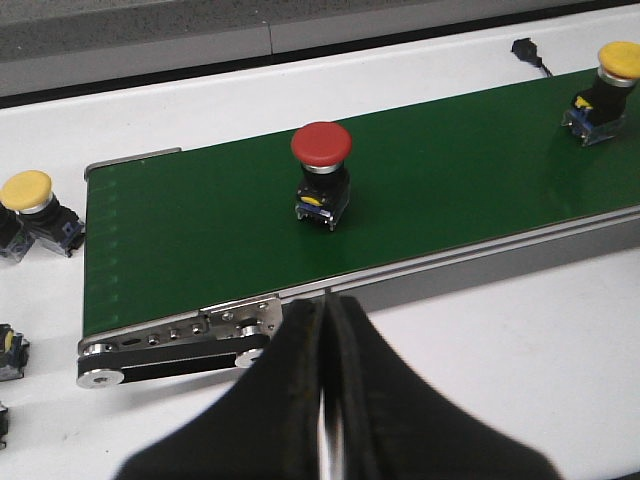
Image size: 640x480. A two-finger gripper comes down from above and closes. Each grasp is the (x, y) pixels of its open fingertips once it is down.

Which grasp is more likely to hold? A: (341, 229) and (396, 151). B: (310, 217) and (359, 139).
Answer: B

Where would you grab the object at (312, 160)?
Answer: [[278, 175], [367, 170]]

